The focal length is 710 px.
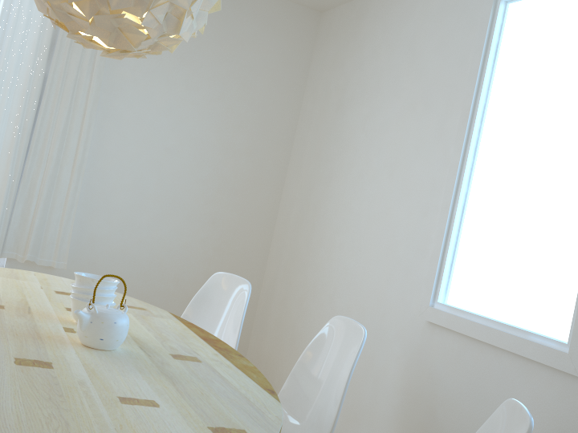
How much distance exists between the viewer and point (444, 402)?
10.1 ft

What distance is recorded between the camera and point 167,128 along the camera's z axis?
462 centimetres

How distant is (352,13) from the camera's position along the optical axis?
459 cm

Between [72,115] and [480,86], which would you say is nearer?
[480,86]

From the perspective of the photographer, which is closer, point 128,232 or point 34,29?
point 34,29

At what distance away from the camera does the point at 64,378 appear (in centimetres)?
167

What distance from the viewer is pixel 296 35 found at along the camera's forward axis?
4.95 meters

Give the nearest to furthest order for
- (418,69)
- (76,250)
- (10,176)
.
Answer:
1. (418,69)
2. (10,176)
3. (76,250)

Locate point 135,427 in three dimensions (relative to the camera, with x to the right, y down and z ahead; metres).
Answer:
(-0.31, 0.42, 1.44)

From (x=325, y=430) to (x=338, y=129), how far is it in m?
2.39

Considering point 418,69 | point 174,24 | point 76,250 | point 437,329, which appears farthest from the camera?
point 76,250

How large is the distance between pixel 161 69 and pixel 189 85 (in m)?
0.21

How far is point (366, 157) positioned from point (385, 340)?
1.08 metres

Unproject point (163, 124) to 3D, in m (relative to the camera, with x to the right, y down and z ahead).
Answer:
(-0.82, -0.60, 4.61)

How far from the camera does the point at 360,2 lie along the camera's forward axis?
4.52 m

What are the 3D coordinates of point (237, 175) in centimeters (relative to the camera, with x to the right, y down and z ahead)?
(-36, -28, 485)

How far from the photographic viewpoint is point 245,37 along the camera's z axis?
15.7 feet

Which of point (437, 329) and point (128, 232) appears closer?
point (437, 329)

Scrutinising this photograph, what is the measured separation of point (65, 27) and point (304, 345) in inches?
104

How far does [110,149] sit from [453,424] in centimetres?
267

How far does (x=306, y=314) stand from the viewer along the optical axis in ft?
14.2

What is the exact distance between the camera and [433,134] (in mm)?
3529

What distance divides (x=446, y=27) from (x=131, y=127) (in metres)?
2.07
